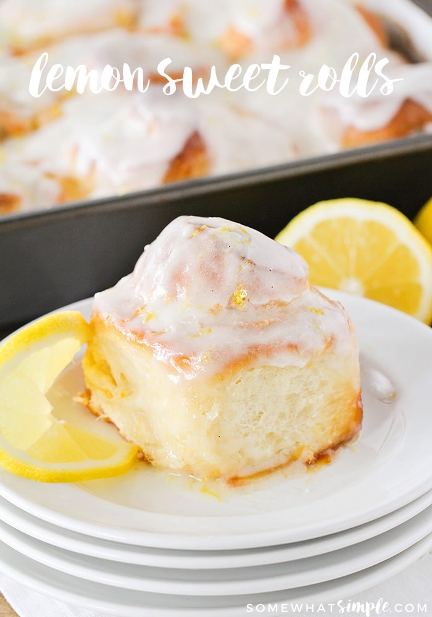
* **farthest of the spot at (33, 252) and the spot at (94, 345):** the spot at (33, 252)
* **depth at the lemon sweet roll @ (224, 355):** 15.1 inches
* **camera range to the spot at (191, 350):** 15.1 inches
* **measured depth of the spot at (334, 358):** 15.8 inches
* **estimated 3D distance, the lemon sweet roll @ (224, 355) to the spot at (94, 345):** 2.3 inches
